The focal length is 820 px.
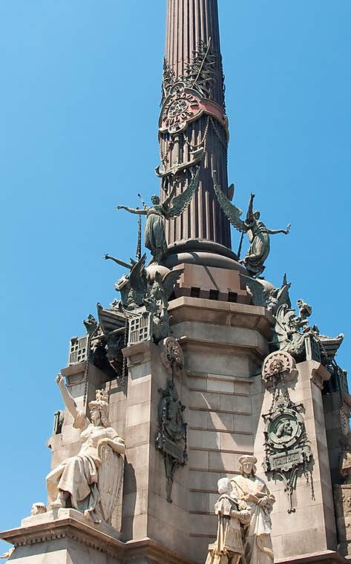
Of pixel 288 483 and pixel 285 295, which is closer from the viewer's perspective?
pixel 288 483

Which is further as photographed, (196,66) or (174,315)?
(196,66)

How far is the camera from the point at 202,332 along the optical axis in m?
21.3

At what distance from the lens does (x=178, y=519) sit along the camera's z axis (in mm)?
18272

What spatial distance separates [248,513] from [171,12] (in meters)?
20.0

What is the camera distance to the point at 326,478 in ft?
61.7

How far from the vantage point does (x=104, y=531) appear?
54.6 ft

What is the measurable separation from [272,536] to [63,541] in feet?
16.6

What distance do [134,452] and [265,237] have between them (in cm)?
901

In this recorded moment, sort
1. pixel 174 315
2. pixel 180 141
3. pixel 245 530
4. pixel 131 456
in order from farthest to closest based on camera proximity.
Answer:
pixel 180 141 → pixel 174 315 → pixel 131 456 → pixel 245 530

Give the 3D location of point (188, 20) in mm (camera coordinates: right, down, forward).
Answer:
(469, -9190, 28866)

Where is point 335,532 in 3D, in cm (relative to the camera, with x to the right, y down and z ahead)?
(358, 560, 1820)

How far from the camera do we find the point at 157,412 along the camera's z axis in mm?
18881

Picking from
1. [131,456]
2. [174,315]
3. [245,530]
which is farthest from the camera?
[174,315]

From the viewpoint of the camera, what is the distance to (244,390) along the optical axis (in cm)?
2089

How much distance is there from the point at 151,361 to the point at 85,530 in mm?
4604

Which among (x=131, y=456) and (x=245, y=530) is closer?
(x=245, y=530)

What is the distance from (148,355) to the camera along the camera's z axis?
19.3 metres

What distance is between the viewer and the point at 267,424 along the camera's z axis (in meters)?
20.0

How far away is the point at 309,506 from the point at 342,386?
14.2ft

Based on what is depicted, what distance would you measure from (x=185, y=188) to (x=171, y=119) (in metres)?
3.13

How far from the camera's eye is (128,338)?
19885 millimetres

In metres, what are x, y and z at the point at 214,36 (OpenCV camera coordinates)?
(1.36, -8.63, 28.92)
